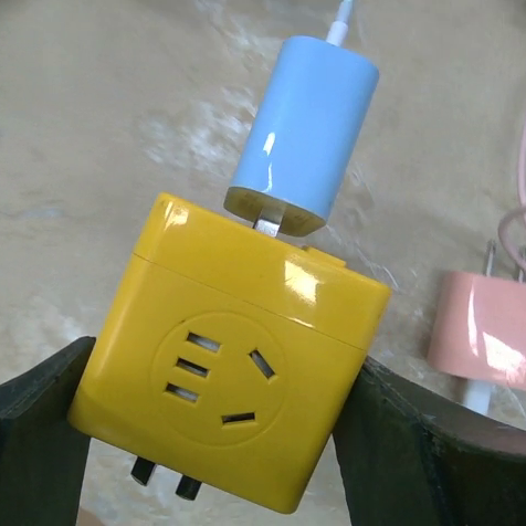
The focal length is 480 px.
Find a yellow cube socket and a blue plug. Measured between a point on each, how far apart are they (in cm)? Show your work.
Yellow cube socket: at (230, 372), depth ≈ 10.7 cm
Blue plug: at (305, 134), depth ≈ 11.7 cm
Offset in the image plane ≈ 5.9 cm
Depth offset = 11.7 − 10.7 = 1.0 cm
Total distance = √(offset in the image plane² + depth offset²) = √(5.9² + 1.0²) = 6.0 cm
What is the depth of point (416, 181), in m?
0.220
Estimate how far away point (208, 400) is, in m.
0.107
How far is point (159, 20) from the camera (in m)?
0.246
